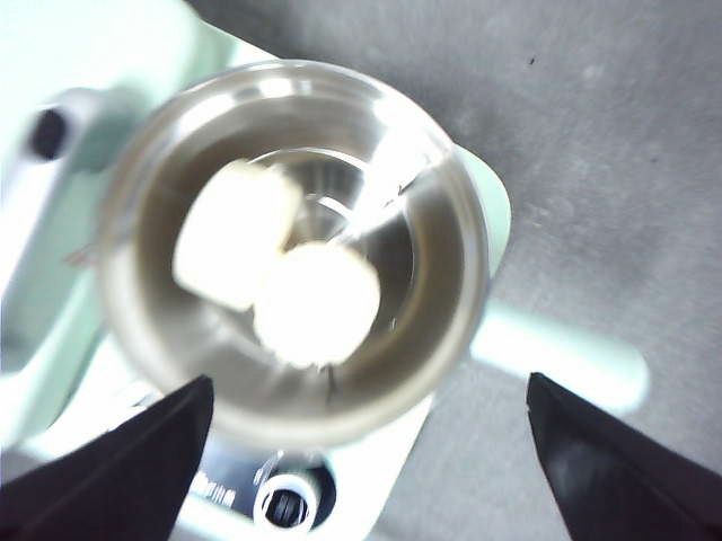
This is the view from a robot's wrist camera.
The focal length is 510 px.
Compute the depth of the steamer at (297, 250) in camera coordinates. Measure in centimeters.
The steamer at (297, 250) sits about 21.2 cm away.
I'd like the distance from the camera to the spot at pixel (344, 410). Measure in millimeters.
I'd say 201 mm.
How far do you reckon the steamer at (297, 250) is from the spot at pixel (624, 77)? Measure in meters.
Somewhere around 0.257 m.
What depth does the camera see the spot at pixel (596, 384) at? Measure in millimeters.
I'd estimate 219 mm.
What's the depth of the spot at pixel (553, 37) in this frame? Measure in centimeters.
32.9 cm, roughly.
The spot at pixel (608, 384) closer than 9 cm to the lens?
nope
